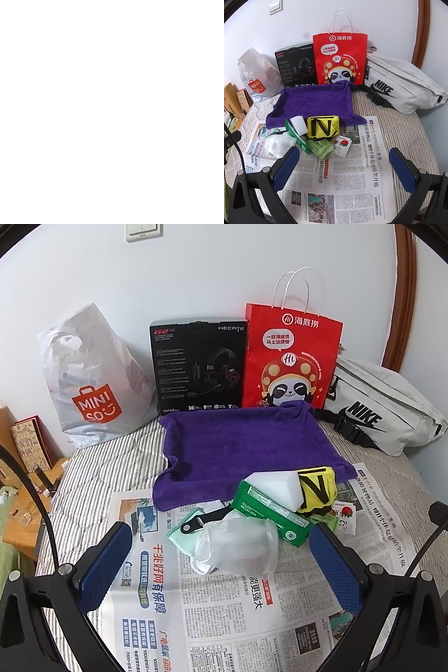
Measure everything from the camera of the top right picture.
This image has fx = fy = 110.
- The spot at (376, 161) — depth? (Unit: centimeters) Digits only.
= 26.6
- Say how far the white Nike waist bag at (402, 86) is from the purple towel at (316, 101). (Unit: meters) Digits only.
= 0.368
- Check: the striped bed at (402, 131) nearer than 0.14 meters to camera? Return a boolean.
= false
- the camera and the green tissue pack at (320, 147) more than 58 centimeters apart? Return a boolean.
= false
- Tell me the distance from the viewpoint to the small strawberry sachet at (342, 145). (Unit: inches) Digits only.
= 12.2
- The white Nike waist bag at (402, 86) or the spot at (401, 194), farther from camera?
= white Nike waist bag at (402, 86)
